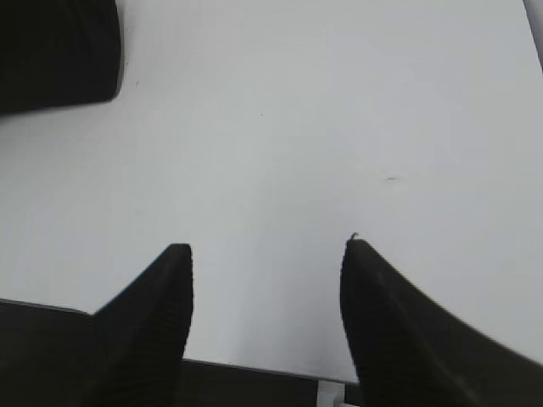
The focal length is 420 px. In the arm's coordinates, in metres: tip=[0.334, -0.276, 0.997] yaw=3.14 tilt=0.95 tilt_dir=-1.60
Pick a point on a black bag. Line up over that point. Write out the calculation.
Black bag: at (59, 44)
Going straight down, the gripper lands at: (256, 370)
Offset right in the image ≈ -0.174 m
Offset up in the image ≈ 0.260 m
Image right, in the arm's axes = (cos(yaw), sin(yaw)) = (cos(3.14), sin(3.14)) = (-1.000, 0.002)
Image up, in the arm's axes = (-sin(yaw), cos(yaw)) = (-0.002, -1.000)
Move = offset right × image right + offset up × image up = -0.174 × (-1.000, 0.002) + 0.260 × (-0.002, -1.000) = (0.173, -0.260) m
New position = tip + move = (0.334, -0.276) + (0.173, -0.260) = (0.507, -0.536) m
Length of the move = √(0.173² + (-0.260)²) = 0.312 m
Lined up before the move (within 0.02 m)? 0.312 ≥ 0.02, so no
